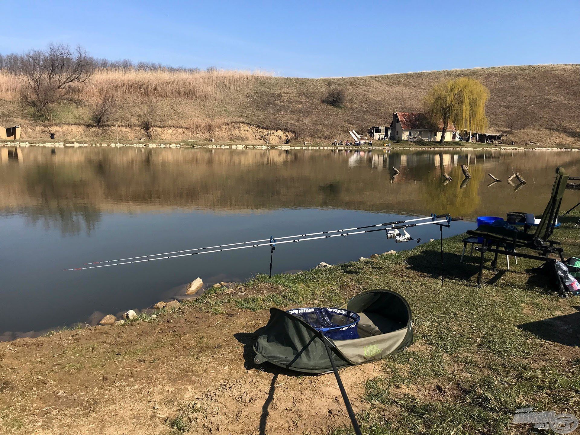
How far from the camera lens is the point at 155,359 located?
509cm

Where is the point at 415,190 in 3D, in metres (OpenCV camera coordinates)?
(7.32, -1.56, 24.00)

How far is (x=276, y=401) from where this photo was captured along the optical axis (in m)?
4.29

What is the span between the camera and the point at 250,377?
15.5 feet

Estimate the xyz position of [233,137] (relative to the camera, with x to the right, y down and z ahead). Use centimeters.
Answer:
(-936, -1322, 6850)

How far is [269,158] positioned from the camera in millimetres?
44188

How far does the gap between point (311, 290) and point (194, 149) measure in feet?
160

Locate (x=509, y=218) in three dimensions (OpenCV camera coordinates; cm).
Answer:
(479, 3, 901)

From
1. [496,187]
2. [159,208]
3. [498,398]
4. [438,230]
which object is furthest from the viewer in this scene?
[496,187]

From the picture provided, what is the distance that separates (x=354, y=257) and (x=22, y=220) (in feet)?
38.6

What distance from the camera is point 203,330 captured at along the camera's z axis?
588 centimetres

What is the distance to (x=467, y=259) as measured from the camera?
952 cm

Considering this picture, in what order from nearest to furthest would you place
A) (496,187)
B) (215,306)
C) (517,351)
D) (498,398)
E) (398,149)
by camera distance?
1. (498,398)
2. (517,351)
3. (215,306)
4. (496,187)
5. (398,149)

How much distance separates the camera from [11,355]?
201 inches

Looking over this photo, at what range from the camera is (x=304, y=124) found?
74.1 metres

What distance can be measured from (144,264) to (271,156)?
120 ft

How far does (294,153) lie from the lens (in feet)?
171

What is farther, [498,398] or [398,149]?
[398,149]

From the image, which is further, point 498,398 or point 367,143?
point 367,143

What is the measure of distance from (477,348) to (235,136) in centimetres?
6607

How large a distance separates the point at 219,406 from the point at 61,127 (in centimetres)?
6859

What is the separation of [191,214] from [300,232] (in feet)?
17.0
